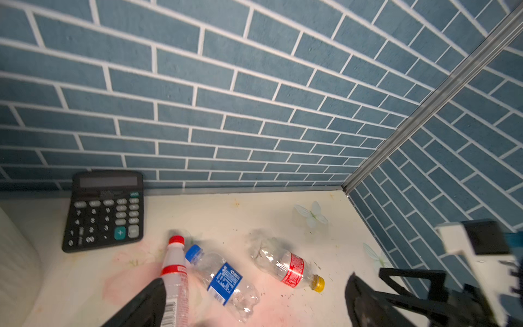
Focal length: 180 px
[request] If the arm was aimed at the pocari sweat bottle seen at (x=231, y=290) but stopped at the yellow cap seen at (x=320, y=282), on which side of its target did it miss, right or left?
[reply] right
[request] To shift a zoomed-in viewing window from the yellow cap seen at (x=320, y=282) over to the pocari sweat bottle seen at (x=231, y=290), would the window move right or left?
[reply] left
